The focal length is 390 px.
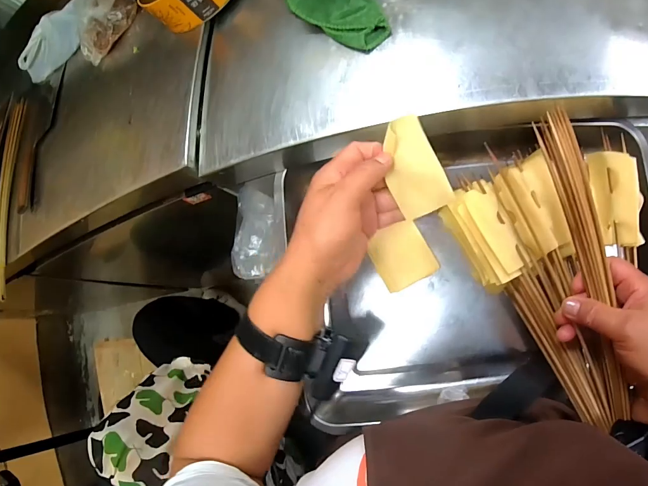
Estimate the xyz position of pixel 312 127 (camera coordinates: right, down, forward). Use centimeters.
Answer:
(-1.3, -10.4, 34.2)

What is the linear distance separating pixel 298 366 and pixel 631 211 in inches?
12.84

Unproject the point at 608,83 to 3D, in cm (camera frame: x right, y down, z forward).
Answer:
(23.4, -15.2, 25.2)

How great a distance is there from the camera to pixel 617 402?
23.9cm

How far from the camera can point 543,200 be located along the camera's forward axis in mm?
313

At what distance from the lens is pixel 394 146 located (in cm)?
29.7

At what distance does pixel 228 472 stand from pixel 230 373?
0.255ft

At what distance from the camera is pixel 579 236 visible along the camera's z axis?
0.818 ft

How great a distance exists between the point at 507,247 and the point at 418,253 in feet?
0.323

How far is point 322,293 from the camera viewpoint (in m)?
0.291

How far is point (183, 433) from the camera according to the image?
0.954 ft

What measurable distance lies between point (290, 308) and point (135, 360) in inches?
34.42

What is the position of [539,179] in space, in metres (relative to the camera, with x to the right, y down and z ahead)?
(0.195, -0.065, 0.318)

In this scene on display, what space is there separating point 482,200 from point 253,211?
0.856 feet

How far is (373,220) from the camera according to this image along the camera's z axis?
329 mm

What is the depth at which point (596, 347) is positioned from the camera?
0.829ft

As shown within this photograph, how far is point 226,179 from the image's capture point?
0.471 meters
